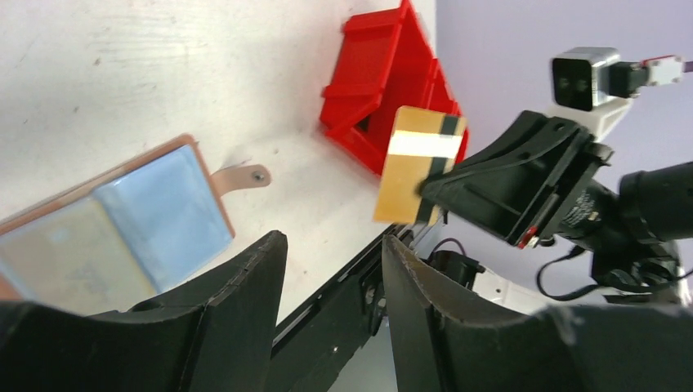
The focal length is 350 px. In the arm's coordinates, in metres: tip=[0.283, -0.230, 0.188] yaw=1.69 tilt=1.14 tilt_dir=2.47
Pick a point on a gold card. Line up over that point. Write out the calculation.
Gold card: pixel (426, 132)
Spot straight below the gripper: (127, 197)
Gap right in the image ≈ 0.123 m
Gap up in the image ≈ 0.045 m
Image right, in the arm's axes = (cos(yaw), sin(yaw)) = (cos(1.69), sin(1.69)) = (-0.119, 0.993)
Image up, in the arm's axes = (-sin(yaw), cos(yaw)) = (-0.993, -0.119)
Move = gap right * image right + gap up * image up = 0.123 * (-0.119, 0.993) + 0.045 * (-0.993, -0.119) = (-0.059, 0.117) m
Target = tip + move = (0.283, -0.230) + (-0.059, 0.117) = (0.224, -0.113) m
Distance to move = sqrt((-0.059)^2 + 0.117^2) = 0.131 m
Lined up already (within 0.02 m)? 0.131 >= 0.02, so no
